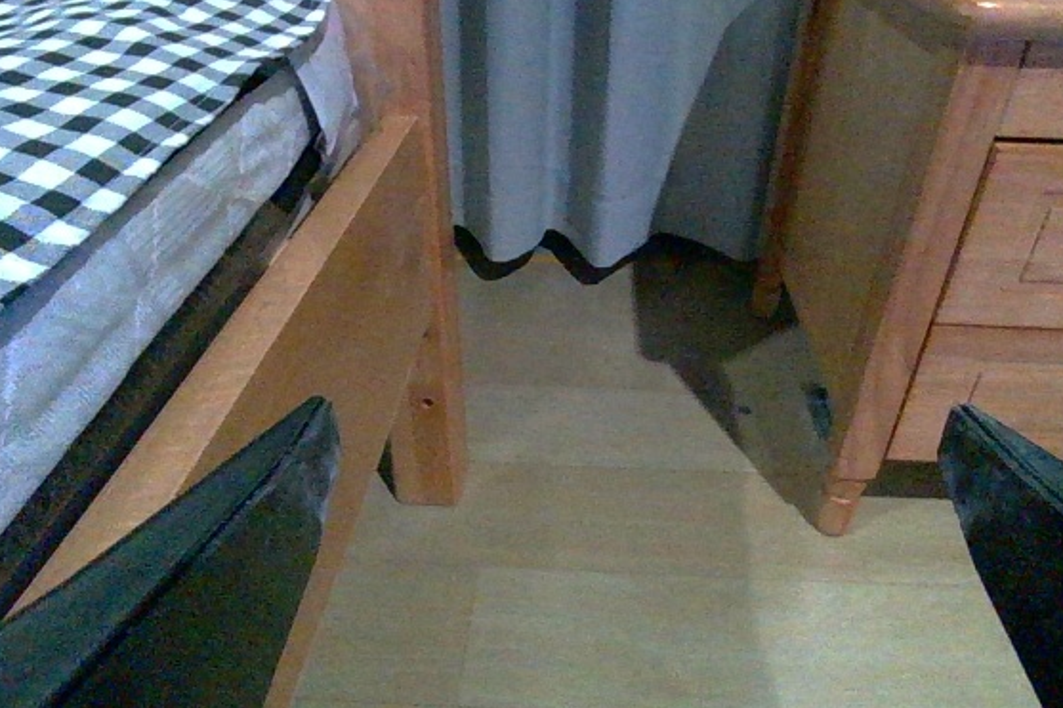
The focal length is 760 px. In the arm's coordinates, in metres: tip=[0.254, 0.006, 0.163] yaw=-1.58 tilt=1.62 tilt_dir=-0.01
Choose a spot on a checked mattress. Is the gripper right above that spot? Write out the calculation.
Checked mattress: pixel (92, 71)
Spot straight below the gripper: below the picture
Gap right in the picture ≈ -0.188 m
Gap up in the picture ≈ 0.206 m
Picture right, in the arm's axes = (cos(yaw), sin(yaw)) = (cos(-1.58), sin(-1.58)) = (-0.009, -1.000)
Picture up, in the arm's axes = (-sin(yaw), cos(yaw)) = (1.000, -0.009)
Move = gap right × picture right + gap up × picture up = -0.188 × (-0.009, -1.000) + 0.206 × (1.000, -0.009) = (0.208, 0.186) m
Goal = tip + move = (0.254, 0.006) + (0.208, 0.186) = (0.462, 0.192) m
Length of the move = √(0.208² + 0.186²) = 0.279 m
Lined up (within 0.02 m)? 0.279 ≥ 0.02, so no
